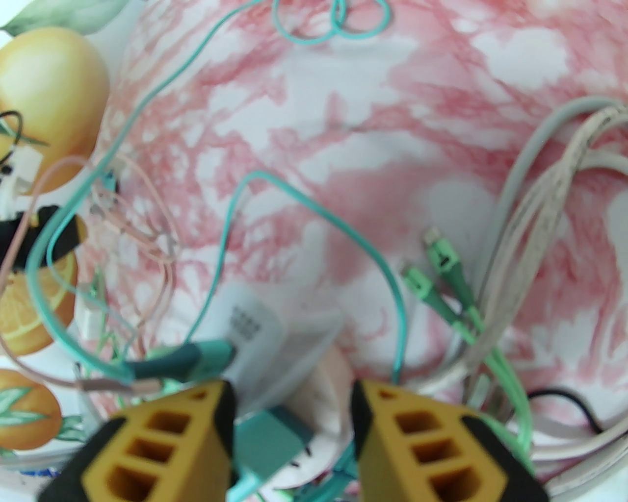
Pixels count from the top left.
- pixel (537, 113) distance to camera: 101mm
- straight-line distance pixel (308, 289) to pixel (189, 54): 242mm
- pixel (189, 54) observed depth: 259mm
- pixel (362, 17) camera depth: 153mm
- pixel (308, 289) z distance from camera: 171mm
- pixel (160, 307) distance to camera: 264mm
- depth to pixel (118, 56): 424mm
